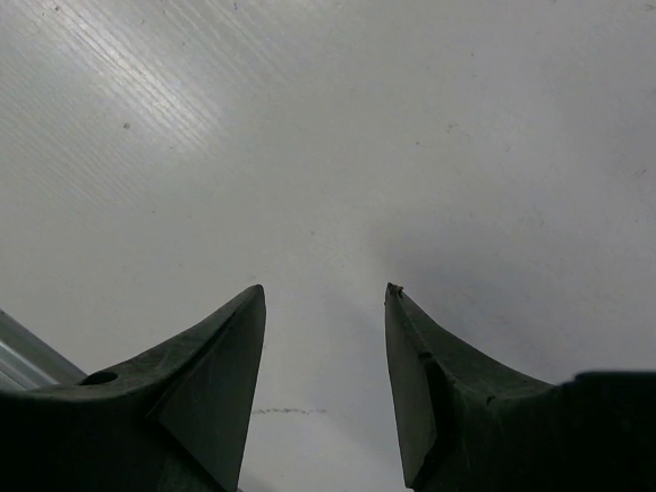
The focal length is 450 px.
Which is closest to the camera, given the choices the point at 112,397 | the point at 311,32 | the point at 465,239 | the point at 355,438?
the point at 112,397

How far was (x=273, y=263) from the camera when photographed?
0.24 meters

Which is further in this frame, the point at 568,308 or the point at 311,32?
the point at 568,308

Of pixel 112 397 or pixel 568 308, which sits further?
pixel 568 308

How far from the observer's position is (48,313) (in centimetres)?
26.1

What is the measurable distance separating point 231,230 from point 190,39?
95mm

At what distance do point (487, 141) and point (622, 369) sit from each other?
0.15m

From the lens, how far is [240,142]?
0.22 metres

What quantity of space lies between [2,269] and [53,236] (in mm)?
39

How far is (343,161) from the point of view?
22.3 centimetres

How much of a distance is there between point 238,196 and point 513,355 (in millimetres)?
176

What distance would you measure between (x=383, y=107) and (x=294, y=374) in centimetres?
15.7

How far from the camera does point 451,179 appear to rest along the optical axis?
0.22 m

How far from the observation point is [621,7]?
0.637 ft

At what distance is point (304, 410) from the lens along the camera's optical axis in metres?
0.27

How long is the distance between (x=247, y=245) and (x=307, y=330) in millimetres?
59

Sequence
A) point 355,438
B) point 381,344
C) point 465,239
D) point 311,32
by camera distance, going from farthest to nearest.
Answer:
point 355,438 → point 381,344 → point 465,239 → point 311,32

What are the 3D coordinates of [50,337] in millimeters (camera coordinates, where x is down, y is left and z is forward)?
(54, 164, 265)

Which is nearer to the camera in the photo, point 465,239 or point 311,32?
point 311,32

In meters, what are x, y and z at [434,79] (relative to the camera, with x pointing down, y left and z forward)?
(-0.079, -0.051, 0.209)

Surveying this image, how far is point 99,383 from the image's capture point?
0.07m

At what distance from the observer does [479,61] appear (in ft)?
0.67

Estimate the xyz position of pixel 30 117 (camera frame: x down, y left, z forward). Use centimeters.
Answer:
(-6.5, 15.1, 22.7)
